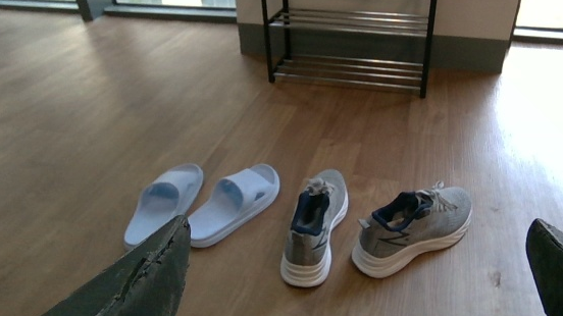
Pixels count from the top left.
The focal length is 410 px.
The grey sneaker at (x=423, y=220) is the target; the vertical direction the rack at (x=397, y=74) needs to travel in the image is down.
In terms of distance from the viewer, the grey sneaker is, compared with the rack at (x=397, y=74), closer.
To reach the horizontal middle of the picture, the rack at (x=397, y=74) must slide left.
